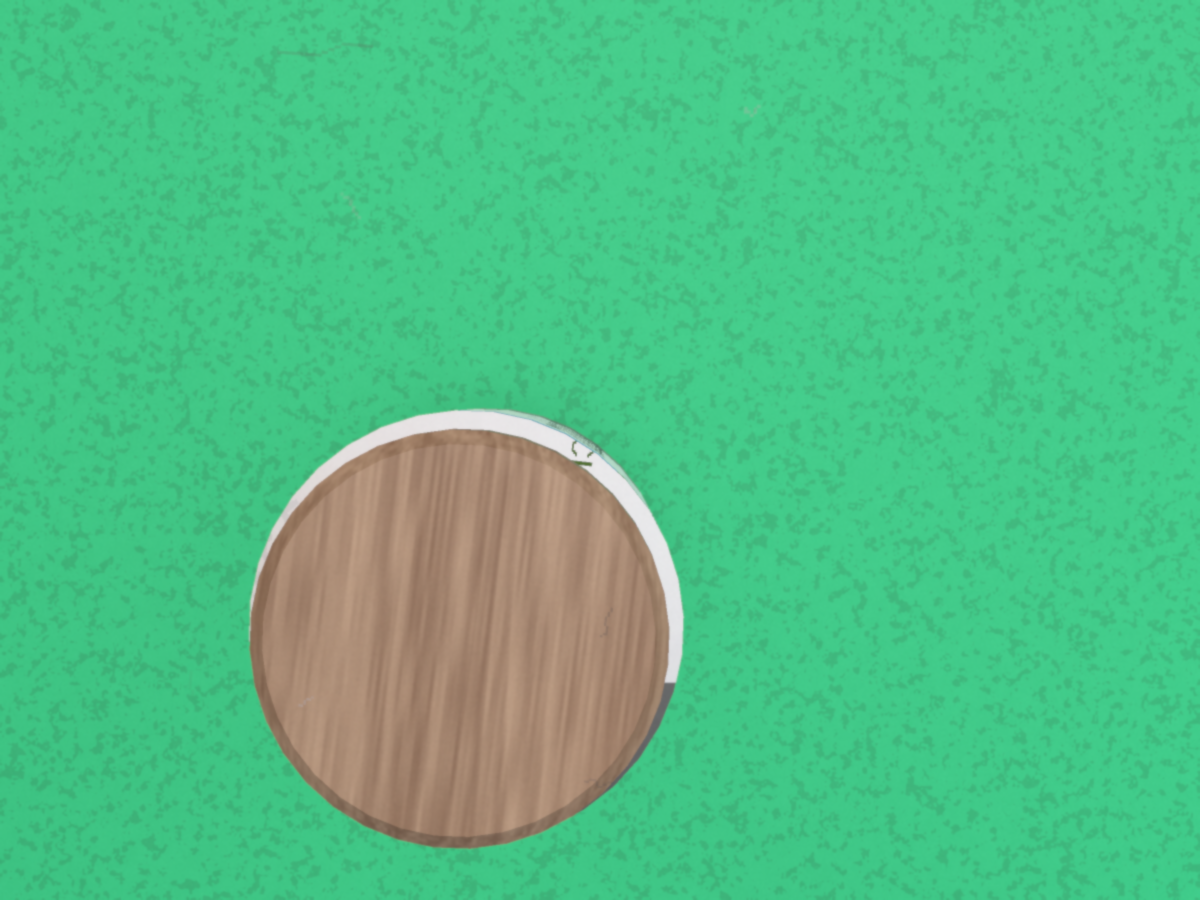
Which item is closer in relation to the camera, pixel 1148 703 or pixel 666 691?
pixel 666 691

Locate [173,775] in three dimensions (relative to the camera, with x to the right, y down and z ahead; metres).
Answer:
(-0.078, 0.059, 0.457)

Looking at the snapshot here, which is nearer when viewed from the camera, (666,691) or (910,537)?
(666,691)

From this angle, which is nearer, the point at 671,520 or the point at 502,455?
the point at 502,455

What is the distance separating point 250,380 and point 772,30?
11.4cm

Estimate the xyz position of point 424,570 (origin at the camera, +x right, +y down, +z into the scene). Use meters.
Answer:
(-0.024, 0.017, 0.343)

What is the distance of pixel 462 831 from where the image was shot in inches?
13.54

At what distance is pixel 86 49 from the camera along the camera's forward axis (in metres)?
0.45

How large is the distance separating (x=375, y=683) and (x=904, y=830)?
0.485 ft

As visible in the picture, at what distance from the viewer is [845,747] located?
1.500 feet

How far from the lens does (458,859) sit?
0.46 meters

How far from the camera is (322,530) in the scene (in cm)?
34.3

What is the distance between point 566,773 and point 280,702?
0.04 meters

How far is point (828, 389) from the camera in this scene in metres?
0.46

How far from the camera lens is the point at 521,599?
343 mm

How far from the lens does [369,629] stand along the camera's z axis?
343 millimetres

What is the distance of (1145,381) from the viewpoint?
0.46 metres

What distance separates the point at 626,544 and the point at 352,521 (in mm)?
38

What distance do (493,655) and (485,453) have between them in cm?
2.8

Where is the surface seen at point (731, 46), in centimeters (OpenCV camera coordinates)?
(2.4, -7.3, 45.4)
